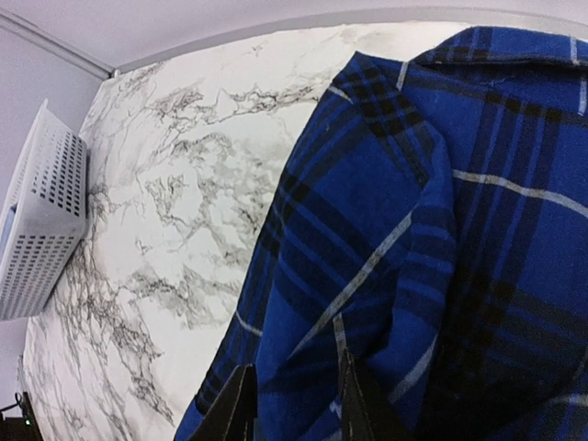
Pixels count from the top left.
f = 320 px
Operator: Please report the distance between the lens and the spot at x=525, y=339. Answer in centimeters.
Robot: 8.3 cm
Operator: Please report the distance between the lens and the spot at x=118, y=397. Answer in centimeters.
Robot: 24.0 cm
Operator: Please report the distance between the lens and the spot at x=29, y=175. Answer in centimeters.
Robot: 27.8 cm
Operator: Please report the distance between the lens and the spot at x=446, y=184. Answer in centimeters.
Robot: 10.8 cm
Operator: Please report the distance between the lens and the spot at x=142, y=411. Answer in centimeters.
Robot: 21.6 cm
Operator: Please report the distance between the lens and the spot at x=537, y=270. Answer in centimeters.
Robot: 8.6 cm
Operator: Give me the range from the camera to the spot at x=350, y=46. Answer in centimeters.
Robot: 18.9 cm
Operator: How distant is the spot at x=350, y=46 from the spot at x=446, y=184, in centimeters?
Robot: 13.3 cm
